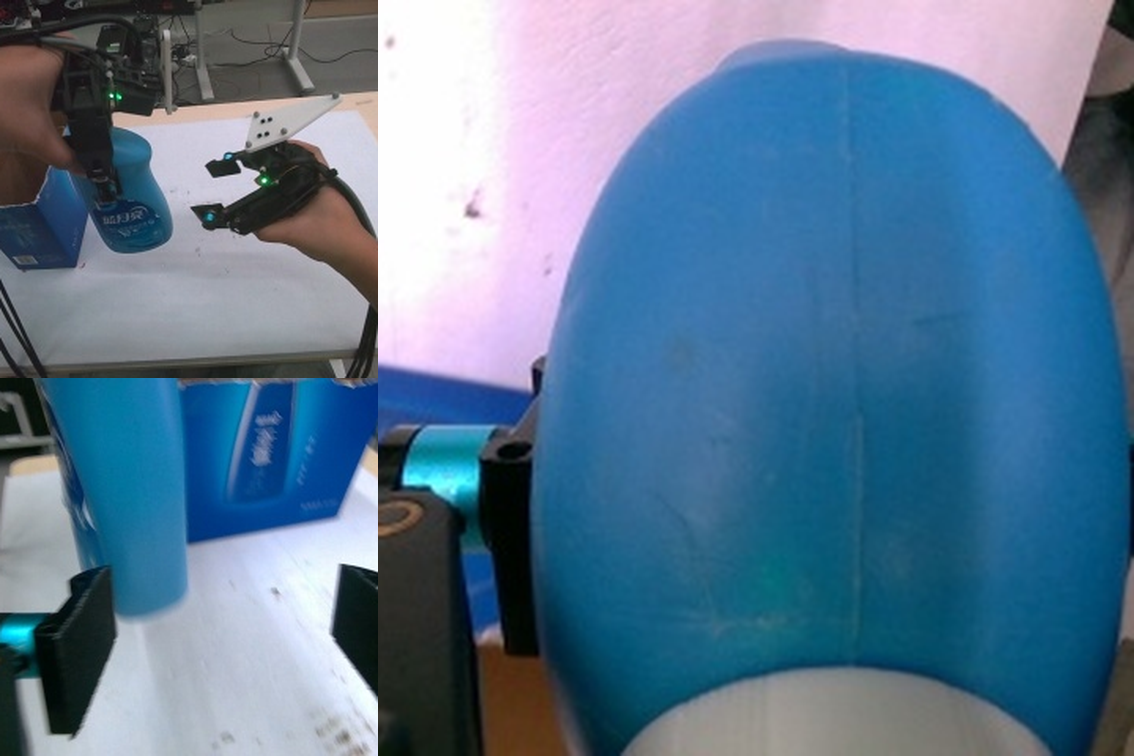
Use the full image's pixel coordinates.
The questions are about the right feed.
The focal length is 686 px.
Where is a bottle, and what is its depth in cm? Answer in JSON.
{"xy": [829, 363], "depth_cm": 6.6}
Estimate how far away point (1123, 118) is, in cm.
42.5
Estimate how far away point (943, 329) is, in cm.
6.6
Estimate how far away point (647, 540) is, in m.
0.066
